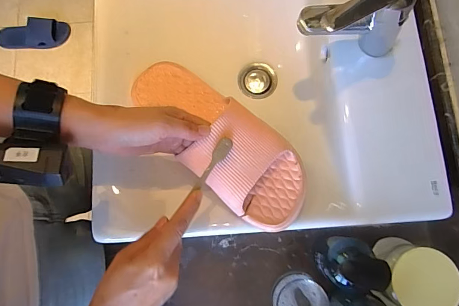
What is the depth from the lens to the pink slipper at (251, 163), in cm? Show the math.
Edges: (146, 68), (298, 214)
True size across the line of sight ≈ 24.6 cm
Size in pixels = sqrt((298 - 146)^2 + (214 - 68)^2) = 211 px
Focal length ≈ 340 px
Depth = focal length * true size / size in pixels = 340 * 24.6 / 211 = 39.6 cm
